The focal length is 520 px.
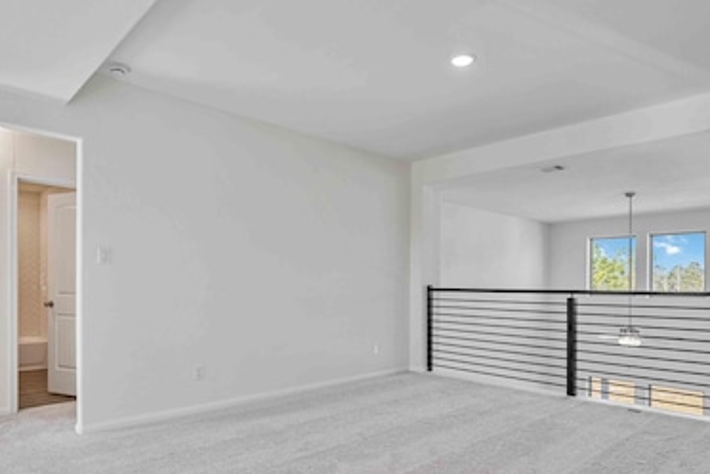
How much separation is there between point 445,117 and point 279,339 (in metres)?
2.49

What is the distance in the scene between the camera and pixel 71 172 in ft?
15.7

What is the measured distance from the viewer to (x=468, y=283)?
8828 millimetres

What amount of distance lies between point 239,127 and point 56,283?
92.4 inches

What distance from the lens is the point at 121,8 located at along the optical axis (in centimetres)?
260

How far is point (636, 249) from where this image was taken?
9.61 metres

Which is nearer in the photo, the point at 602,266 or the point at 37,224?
the point at 37,224

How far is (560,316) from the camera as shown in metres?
9.75

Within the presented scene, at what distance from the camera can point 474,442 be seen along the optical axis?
10.7 ft

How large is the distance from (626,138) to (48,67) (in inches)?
167

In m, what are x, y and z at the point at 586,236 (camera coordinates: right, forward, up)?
(4.60, 10.30, -0.02)

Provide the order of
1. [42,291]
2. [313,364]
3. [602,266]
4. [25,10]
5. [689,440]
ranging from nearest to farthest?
[25,10]
[689,440]
[313,364]
[42,291]
[602,266]

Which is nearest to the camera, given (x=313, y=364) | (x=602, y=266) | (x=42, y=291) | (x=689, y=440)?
(x=689, y=440)

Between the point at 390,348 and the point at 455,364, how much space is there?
946mm

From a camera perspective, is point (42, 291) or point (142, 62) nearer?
point (142, 62)

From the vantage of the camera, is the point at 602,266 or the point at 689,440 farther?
the point at 602,266

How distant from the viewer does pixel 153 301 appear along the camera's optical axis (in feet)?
13.2

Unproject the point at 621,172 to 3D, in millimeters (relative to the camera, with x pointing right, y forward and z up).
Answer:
(3078, 6080, 710)

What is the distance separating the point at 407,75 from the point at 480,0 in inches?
40.3

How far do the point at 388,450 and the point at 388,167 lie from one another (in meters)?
3.70

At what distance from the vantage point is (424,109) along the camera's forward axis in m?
4.54

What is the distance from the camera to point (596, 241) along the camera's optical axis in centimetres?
1027

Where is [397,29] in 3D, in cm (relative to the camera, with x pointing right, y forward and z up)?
(26, 318, 118)
